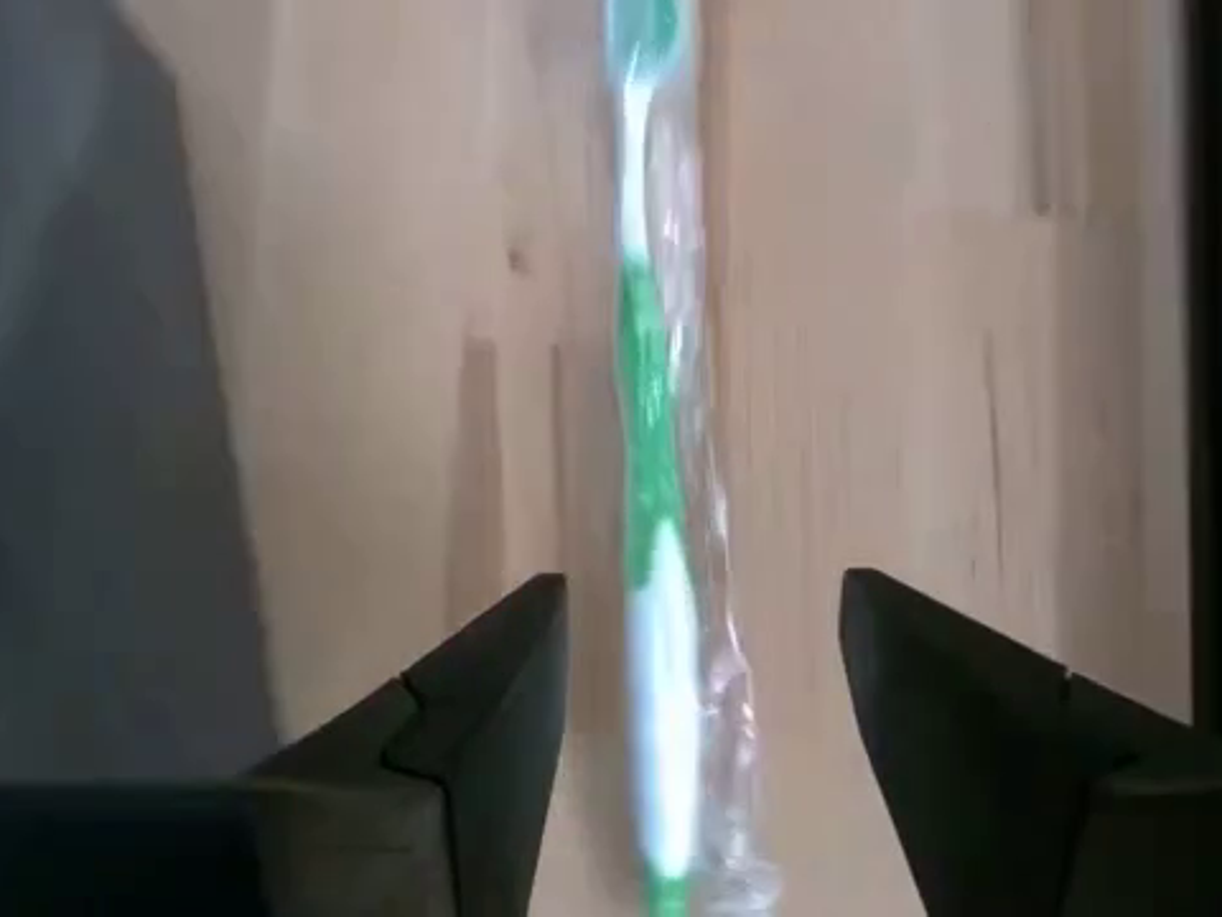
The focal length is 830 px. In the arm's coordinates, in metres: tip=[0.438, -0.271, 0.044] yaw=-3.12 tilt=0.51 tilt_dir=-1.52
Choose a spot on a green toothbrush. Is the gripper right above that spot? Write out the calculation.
Green toothbrush: at (655, 510)
Going straight down, the gripper lands at: (697, 595)
Offset right in the picture: about -0.008 m
Offset up in the picture: about 0.016 m
Picture right, in the arm's axes = (cos(yaw), sin(yaw)) = (cos(-3.12), sin(-3.12)) = (-1.000, -0.022)
Picture up, in the arm's axes = (-sin(yaw), cos(yaw)) = (0.022, -1.000)
Move = offset right * picture right + offset up * picture up = -0.008 * (-1.000, -0.022) + 0.016 * (0.022, -1.000) = (0.008, -0.016) m
Target = tip + move = (0.438, -0.271) + (0.008, -0.016) = (0.446, -0.287) m
Length of the move = sqrt(0.008^2 + (-0.016)^2) = 0.018 m
Lined up (within 0.02 m)? 0.018 < 0.02, so yes
